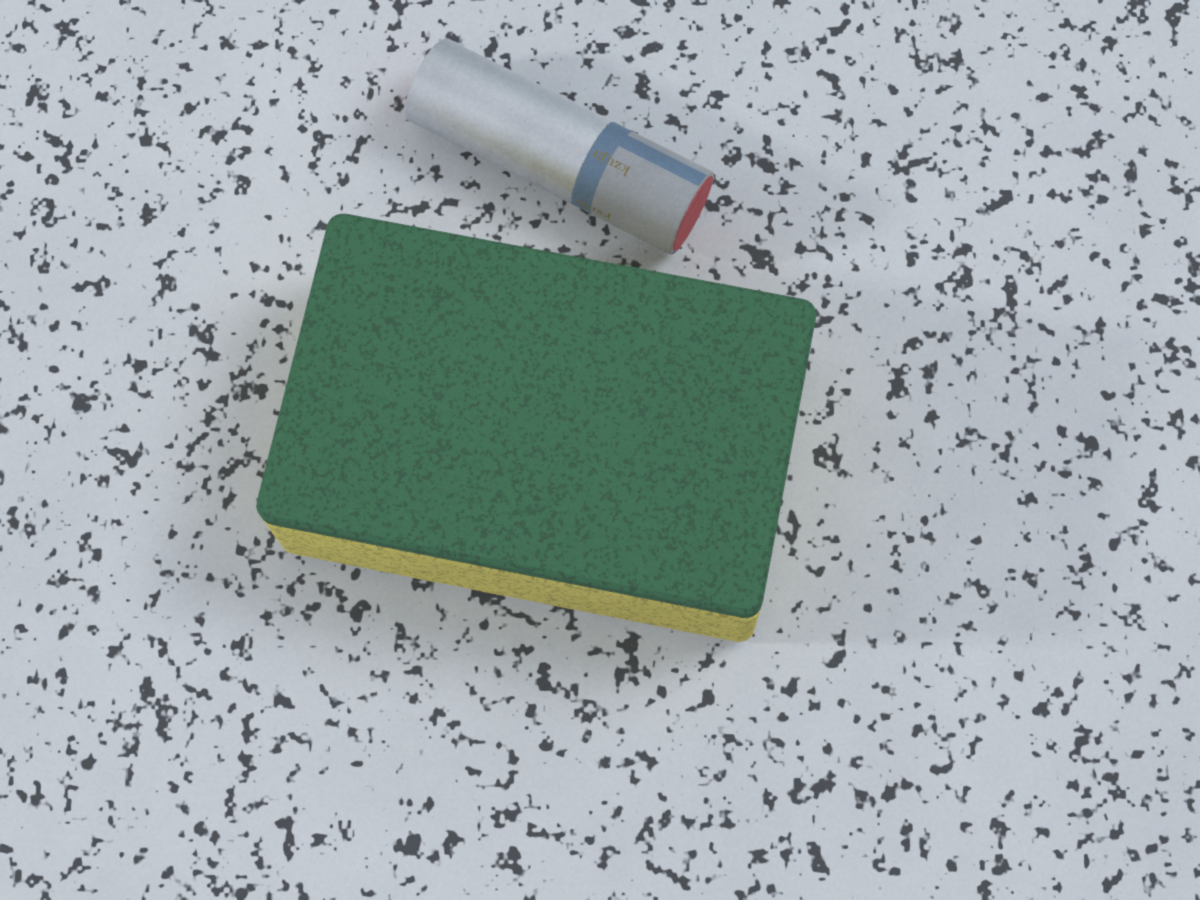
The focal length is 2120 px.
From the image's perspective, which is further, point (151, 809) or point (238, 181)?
point (238, 181)

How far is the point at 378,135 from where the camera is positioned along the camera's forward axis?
0.50 metres

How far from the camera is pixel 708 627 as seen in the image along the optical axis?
0.45 meters

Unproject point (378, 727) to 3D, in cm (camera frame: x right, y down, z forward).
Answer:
(-4.8, 6.0, 46.2)

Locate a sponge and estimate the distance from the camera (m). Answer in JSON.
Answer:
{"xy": [539, 426], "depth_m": 0.443}

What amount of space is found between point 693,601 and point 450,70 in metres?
0.14

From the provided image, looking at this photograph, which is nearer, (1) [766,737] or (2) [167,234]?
(1) [766,737]

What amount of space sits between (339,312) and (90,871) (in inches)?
5.17

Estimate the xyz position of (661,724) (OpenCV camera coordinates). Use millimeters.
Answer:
(13, 60, 461)

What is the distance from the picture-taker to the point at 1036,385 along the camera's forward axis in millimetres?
480

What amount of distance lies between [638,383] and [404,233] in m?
0.06

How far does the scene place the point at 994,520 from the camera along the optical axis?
472mm

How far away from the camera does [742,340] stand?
0.45 metres

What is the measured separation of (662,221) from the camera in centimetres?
47.3

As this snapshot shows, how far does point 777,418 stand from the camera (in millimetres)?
443

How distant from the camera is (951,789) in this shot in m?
0.46

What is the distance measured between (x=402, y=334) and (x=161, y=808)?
115mm
